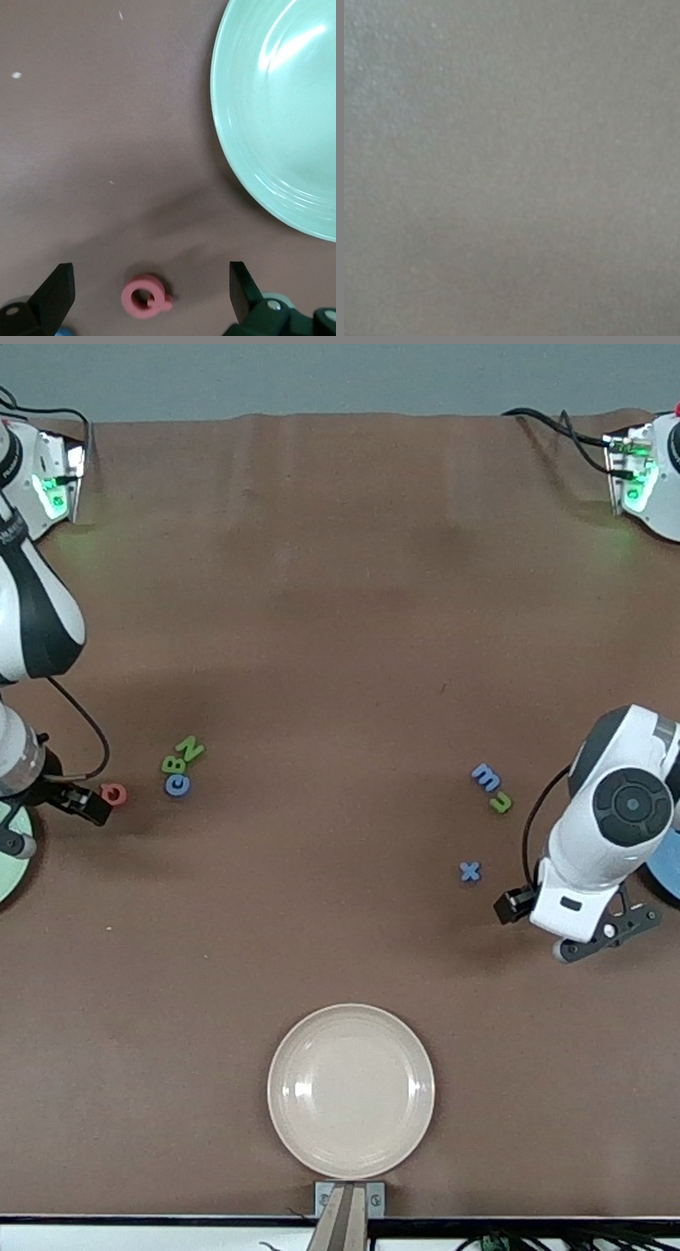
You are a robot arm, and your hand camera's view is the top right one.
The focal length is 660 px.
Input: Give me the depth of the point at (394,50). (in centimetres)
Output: ~15.4 cm.
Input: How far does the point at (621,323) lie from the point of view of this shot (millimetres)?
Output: ~149 mm.
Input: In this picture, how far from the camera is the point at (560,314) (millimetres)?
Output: ~150 mm.
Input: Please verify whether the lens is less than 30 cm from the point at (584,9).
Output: Yes.
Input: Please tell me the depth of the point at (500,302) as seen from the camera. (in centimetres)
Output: ~15.2 cm.
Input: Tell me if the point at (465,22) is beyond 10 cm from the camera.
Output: Yes.
